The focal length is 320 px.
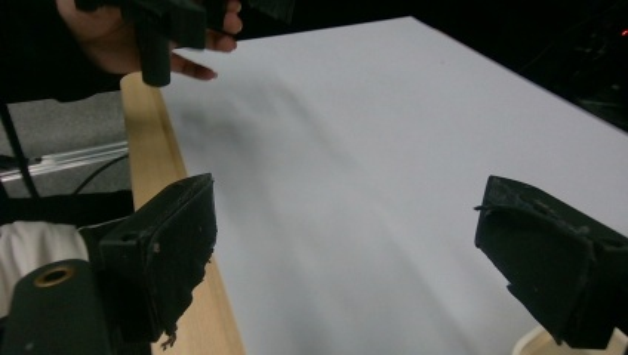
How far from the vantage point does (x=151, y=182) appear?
0.325 meters

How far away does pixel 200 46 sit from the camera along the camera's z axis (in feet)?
0.584

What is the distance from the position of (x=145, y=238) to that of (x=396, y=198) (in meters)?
0.267

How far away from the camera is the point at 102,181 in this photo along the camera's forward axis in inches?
44.08

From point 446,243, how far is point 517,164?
0.149 m

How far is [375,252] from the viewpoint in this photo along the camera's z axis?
0.859ft

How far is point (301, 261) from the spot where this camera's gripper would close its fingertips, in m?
0.154

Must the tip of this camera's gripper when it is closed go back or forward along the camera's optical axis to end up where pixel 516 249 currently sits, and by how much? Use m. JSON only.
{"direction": "back", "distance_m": 0.035}

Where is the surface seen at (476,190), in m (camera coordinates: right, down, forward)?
(0.161, 0.013, 0.317)

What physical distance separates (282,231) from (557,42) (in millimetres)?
1570

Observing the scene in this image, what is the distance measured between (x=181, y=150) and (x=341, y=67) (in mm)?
269

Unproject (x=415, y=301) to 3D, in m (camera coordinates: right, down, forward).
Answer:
(0.074, 0.091, 0.234)

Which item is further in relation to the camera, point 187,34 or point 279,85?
point 279,85

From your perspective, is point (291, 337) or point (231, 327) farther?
point (231, 327)

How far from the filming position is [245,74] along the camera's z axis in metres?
0.456

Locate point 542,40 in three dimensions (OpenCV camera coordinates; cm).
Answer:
(95.5, -56.9, 132.9)

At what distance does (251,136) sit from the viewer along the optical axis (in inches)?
14.11

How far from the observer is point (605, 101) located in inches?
65.43

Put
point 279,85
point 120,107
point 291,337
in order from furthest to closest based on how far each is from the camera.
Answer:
point 120,107, point 279,85, point 291,337

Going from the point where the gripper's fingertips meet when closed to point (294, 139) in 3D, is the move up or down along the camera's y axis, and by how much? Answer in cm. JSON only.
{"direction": "up", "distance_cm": 4.8}

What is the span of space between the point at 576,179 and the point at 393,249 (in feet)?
0.751

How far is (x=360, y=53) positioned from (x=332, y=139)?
8.97 inches

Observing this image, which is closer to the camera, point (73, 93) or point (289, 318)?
point (289, 318)

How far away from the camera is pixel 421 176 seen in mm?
327

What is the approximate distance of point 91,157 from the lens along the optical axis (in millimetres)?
1188

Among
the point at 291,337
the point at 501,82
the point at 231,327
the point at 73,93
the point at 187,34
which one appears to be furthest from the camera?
the point at 501,82

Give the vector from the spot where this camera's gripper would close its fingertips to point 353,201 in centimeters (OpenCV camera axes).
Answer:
(2.8, 1.6, 18.6)
